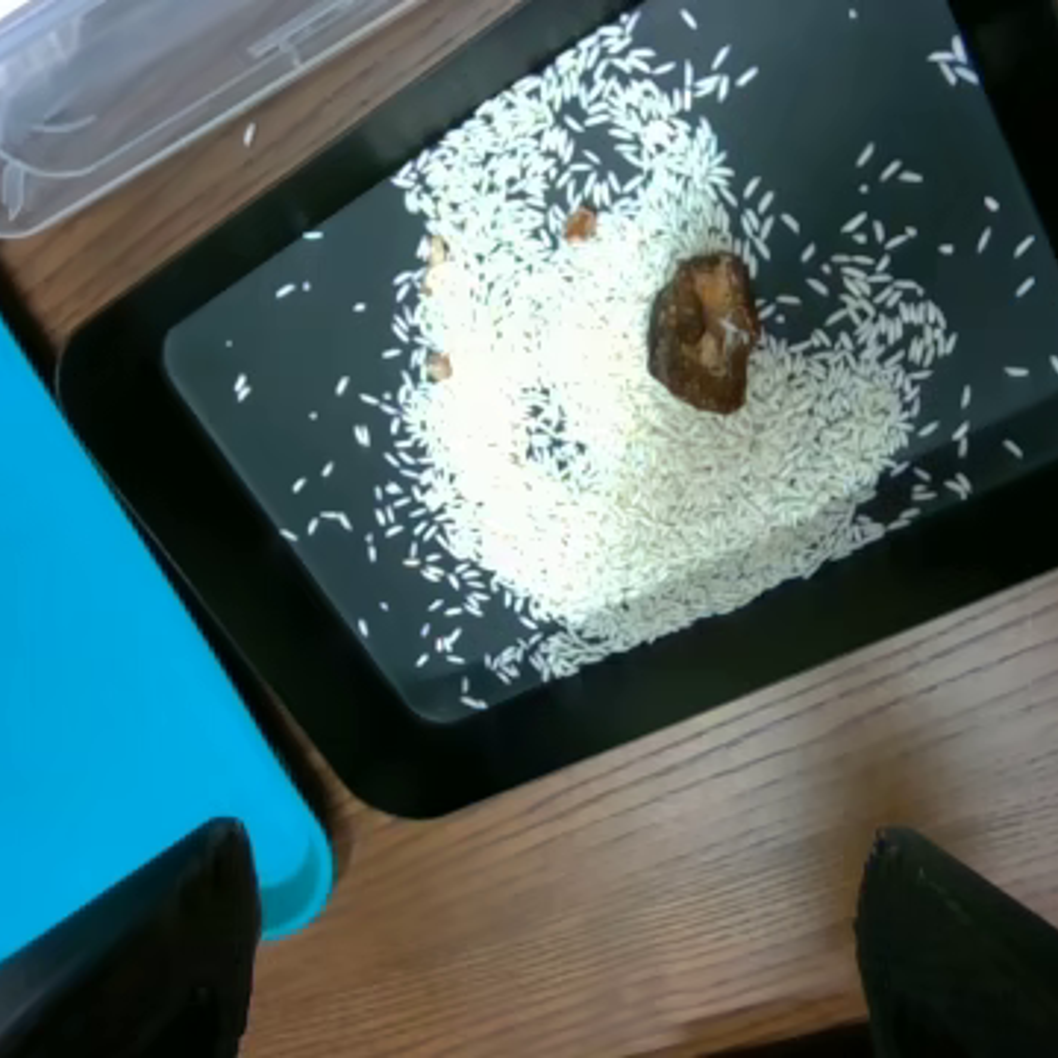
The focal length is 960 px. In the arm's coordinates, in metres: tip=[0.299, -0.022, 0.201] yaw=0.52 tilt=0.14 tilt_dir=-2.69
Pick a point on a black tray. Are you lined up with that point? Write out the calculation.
Black tray: pixel (421, 753)
Spot straight below the gripper: (649, 374)
Offset right in the image ≈ -0.074 m
Offset up in the image ≈ -0.141 m
Image right, in the arm's axes = (cos(yaw), sin(yaw)) = (cos(0.52), sin(0.52)) = (0.868, 0.497)
Image up, in the arm's axes = (-sin(yaw), cos(yaw)) = (-0.497, 0.868)
Move = offset right · image right + offset up · image up = -0.074 · (0.868, 0.497) + (-0.141) · (-0.497, 0.868) = (0.006, -0.159) m
Goal = tip + move = (0.299, -0.022) + (0.006, -0.159) = (0.305, -0.181) m
Length of the move = √(0.006² + (-0.159)²) = 0.159 m
Lined up (within 0.02 m)? 0.159 ≥ 0.02, so no
